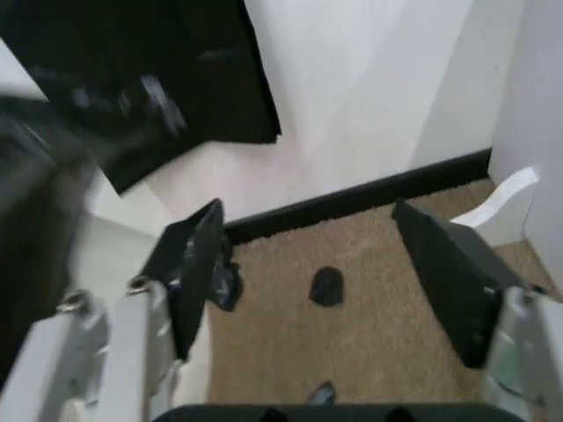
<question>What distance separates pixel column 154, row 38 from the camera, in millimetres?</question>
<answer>Around 364mm</answer>
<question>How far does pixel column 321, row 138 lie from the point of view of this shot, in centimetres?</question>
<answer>Around 49.7cm</answer>
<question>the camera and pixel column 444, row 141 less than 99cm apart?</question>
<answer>Yes</answer>
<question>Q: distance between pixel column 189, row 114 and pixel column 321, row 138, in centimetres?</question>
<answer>Around 22.0cm</answer>
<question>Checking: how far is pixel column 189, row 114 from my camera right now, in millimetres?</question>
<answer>Around 434mm</answer>
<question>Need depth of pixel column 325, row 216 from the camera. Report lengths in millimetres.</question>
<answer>Around 597mm</answer>
